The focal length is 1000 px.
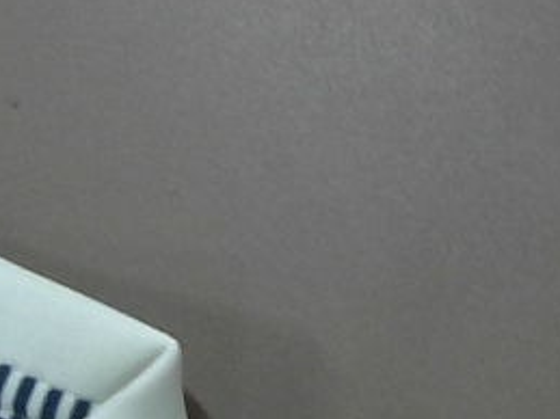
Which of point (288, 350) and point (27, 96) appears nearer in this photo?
point (288, 350)

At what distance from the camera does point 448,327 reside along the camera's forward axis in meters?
0.219

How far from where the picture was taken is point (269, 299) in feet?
0.753

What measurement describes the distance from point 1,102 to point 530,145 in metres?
0.134

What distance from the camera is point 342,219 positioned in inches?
9.12

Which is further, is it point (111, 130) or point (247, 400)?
point (111, 130)

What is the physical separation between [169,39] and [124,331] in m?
0.079

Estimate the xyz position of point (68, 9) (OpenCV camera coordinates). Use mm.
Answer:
(-56, -53, 264)

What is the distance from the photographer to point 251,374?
225 millimetres

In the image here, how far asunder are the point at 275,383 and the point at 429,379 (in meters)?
0.034

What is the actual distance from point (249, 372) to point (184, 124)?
64 mm

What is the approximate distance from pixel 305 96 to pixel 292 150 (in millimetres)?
14

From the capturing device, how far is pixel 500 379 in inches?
8.40

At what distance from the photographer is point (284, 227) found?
9.20 inches

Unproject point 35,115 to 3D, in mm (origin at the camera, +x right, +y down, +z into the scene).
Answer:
(-62, -24, 256)

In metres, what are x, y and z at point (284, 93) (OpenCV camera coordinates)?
(0.001, -0.028, 0.245)

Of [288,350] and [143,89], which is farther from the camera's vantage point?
[143,89]

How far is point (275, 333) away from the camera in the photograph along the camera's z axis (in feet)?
0.743

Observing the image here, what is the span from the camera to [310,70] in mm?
245

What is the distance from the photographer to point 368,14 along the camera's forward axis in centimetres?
24.7

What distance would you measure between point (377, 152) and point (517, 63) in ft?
0.129
